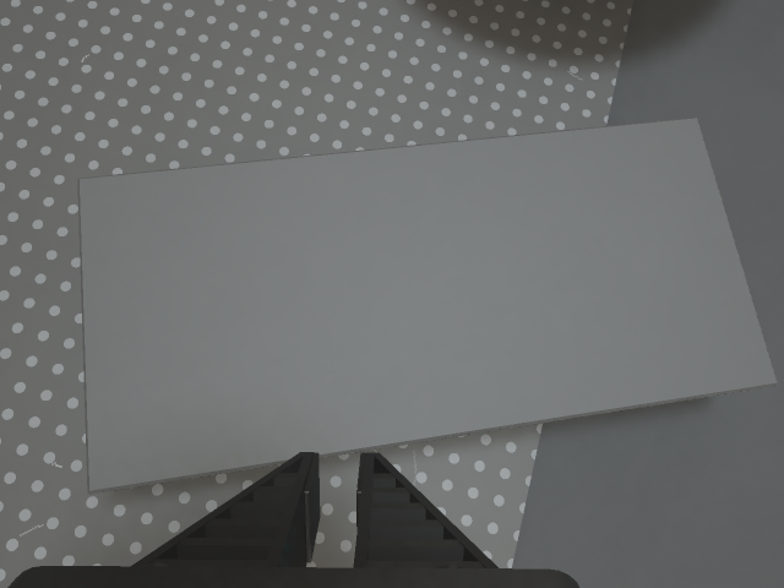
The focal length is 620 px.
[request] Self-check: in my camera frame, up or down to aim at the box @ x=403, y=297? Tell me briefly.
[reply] Needs to go up.
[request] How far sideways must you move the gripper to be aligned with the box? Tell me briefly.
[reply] About 1.4 cm to the right, I think.
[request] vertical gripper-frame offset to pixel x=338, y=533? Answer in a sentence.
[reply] Jog 4.4 cm down.
